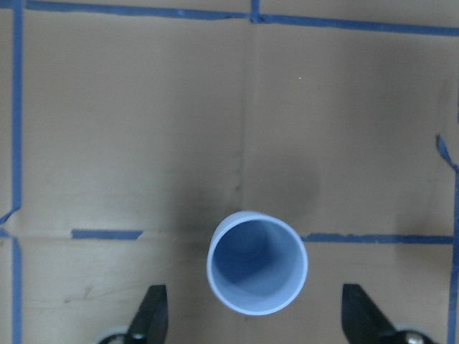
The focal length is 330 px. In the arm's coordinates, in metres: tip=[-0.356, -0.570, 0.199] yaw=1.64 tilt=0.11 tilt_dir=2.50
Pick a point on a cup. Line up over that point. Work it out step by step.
Cup: at (257, 257)
Spot straight below the gripper: (230, 221)
Gap right in the image ≈ 0.028 m
Gap up in the image ≈ -0.040 m
Image right, in the arm's axes = (cos(yaw), sin(yaw)) = (cos(1.64), sin(1.64)) = (-0.069, 0.998)
Image up, in the arm's axes = (-sin(yaw), cos(yaw)) = (-0.998, -0.069)
Move = gap right × image right + gap up × image up = 0.028 × (-0.069, 0.998) + (-0.040) × (-0.998, -0.069) = (0.038, 0.031) m
New position = tip + move = (-0.356, -0.570) + (0.038, 0.031) = (-0.318, -0.539) m
Length of the move = √(0.038² + 0.031²) = 0.049 m
Lined up to begin with (within 0.02 m)? 0.049 ≥ 0.02, so no
